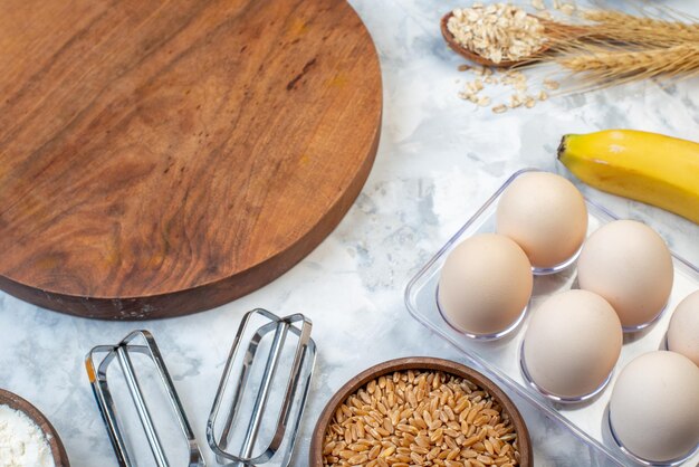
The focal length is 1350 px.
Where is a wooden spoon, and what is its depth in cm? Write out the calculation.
Pixel: (548, 32)
Edge pixels: (450, 47), (586, 34)
Size in the image = √((586 − 450)² + (47 − 34)²) = 137 px
Physical size ≈ 7.6 cm
Depth = focal length × physical size ÷ size in the image = 1350 × 7.6 ÷ 137 = 74.9 cm
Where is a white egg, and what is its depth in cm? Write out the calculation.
Pixel: (572, 343)
Edge pixels: (553, 394), (592, 293)
Size in the image = √((592 − 553)² + (394 − 293)²) = 108 px
Physical size ≈ 4.8 cm
Depth = focal length × physical size ÷ size in the image = 1350 × 4.8 ÷ 108 = 60.0 cm
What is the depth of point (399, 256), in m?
0.698
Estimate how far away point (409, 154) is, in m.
0.734
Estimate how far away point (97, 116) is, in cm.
72.6
